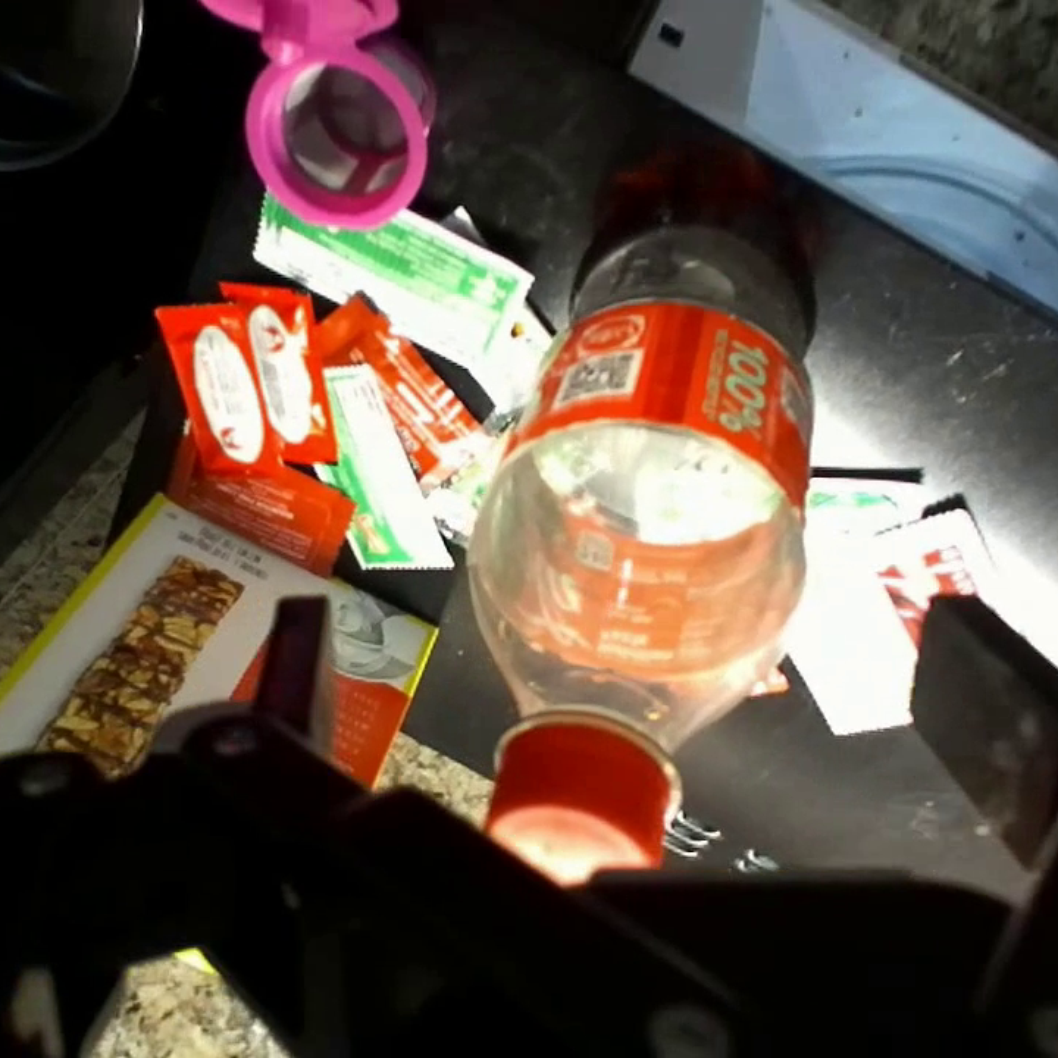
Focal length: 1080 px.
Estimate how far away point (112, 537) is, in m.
0.494
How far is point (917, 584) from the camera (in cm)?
38.3
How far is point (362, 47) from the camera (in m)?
0.294
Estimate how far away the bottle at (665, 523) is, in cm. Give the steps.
Actual size ≈ 6.5 cm
Endpoints: (504, 456), (803, 580)
Size in pixels = √((803 − 504)² + (580 − 456)²) = 324 px
Depth = focal length × actual size / size in pixels = 1080 × 6.5 / 324 = 21.7 cm
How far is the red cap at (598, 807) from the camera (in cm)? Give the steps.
Actual size ≈ 2.7 cm
Endpoints: (495, 786), (665, 821)
Size in pixels = √((665 − 495)² + (821 − 786)²) = 174 px
Depth = focal length × actual size / size in pixels = 1080 × 2.7 / 174 = 16.8 cm
